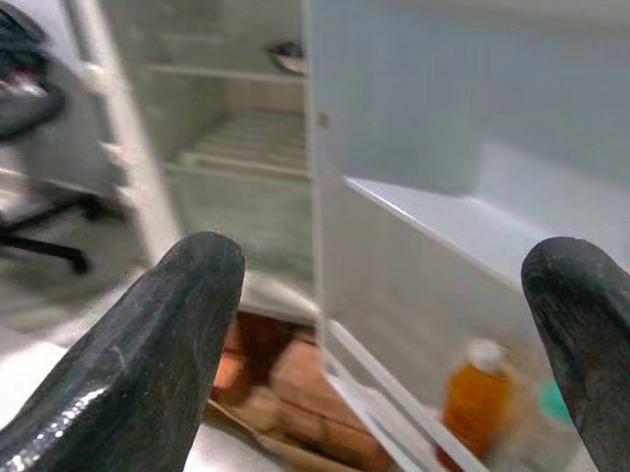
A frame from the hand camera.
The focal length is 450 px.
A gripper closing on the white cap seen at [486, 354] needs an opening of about 37mm.
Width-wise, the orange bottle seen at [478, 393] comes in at 59mm.
